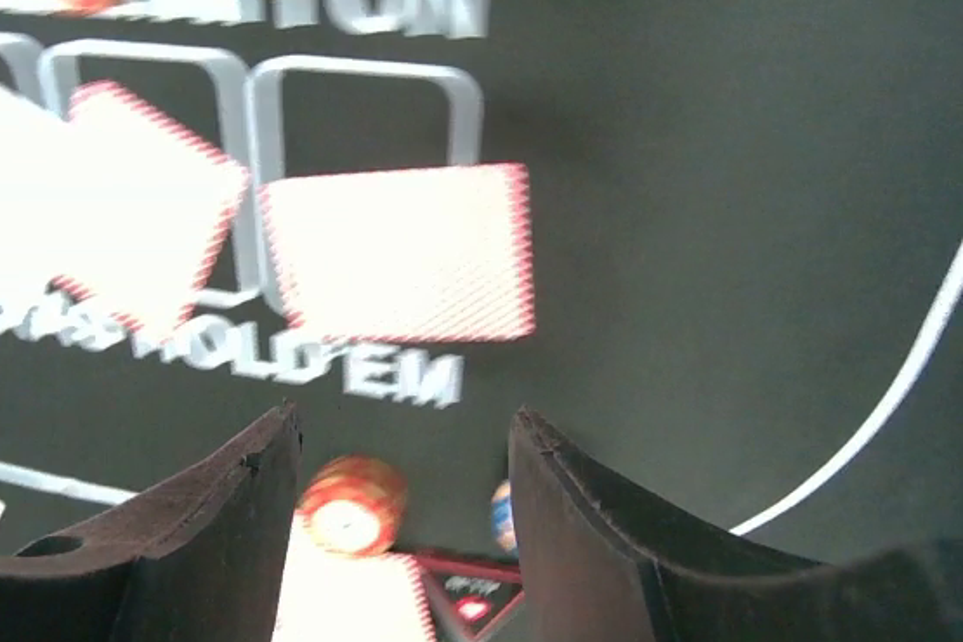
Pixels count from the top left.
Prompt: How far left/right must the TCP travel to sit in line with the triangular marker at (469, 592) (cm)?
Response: Just about 2.9 cm right.

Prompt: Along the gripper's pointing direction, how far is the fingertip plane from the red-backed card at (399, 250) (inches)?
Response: Looks like 3.8 in.

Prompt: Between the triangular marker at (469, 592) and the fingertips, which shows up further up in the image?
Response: The fingertips are further up in the image.

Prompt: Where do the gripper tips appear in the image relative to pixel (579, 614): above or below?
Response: In the image, the gripper tips are above pixel (579, 614).

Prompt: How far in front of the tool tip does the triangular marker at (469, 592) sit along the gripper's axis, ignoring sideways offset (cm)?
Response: 2.9 cm or so.

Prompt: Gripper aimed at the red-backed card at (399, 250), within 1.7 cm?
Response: no

